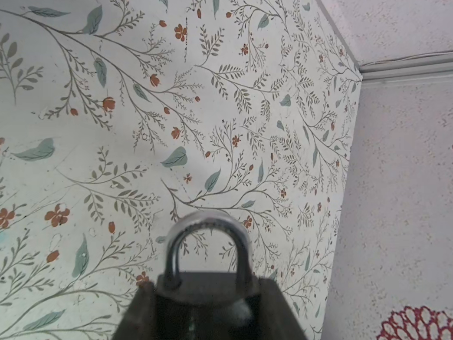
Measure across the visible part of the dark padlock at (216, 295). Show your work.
True size ≈ 3.0 cm
Endpoints: (156, 295), (259, 295)
Size in the image = 259 − 156 = 103 px
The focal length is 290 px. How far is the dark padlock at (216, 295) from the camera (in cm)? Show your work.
Depth = focal length × true size / size in the image = 290 × 3.0 / 103 = 8.4 cm
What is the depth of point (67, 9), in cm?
23.4
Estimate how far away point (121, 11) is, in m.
0.266
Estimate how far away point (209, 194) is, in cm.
34.3
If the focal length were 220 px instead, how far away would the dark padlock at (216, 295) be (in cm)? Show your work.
Depth = focal length × true size / size in the image = 220 × 3.0 / 103 = 6.4 cm
